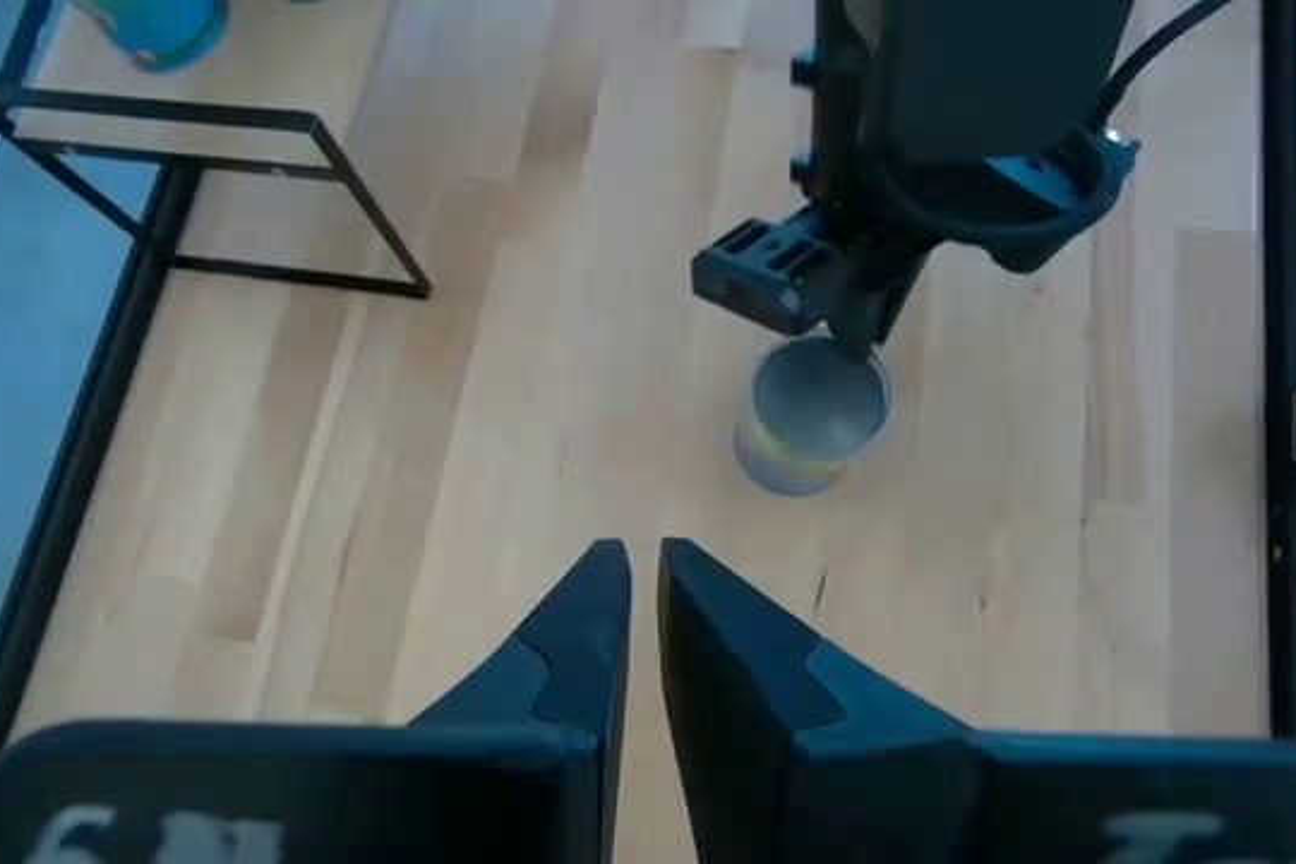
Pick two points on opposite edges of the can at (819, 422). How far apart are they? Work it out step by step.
Actual size: about 6.2 cm
Edges: (748, 390), (867, 443)
Size in the image = sqrt((867 - 748)^2 + (443 - 390)^2) = 130 px
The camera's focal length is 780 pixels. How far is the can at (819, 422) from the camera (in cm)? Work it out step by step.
Depth = focal length * actual size / size in the image = 780 * 6.2 / 130 = 37.2 cm
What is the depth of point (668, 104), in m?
0.546
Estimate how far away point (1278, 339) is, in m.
0.450
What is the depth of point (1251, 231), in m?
0.470
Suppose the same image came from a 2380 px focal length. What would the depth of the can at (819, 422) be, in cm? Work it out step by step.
Depth = focal length * actual size / size in the image = 2380 * 6.2 / 130 = 113.5 cm
